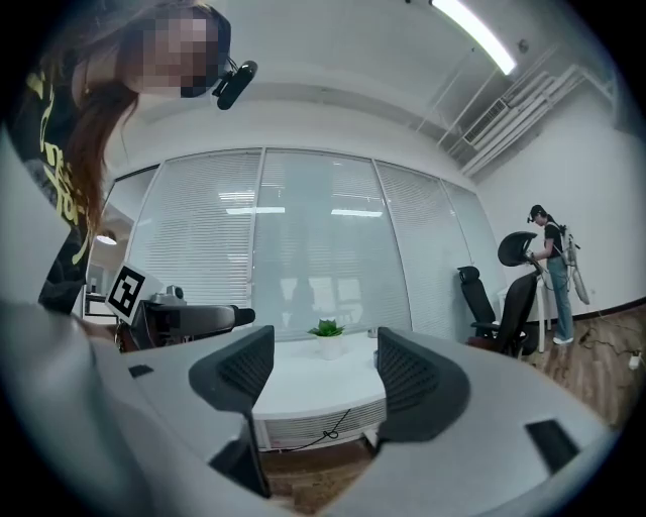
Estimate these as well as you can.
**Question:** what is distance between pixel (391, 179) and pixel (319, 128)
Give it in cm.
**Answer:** About 98.4 centimetres, straight-line.

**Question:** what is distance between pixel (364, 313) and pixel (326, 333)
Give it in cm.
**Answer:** About 48.2 centimetres, straight-line.

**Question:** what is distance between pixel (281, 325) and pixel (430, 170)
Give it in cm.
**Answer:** About 244.7 centimetres, straight-line.

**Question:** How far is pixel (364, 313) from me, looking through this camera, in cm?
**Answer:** I'd say 95.2 centimetres.

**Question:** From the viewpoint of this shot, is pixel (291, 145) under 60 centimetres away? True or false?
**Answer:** false

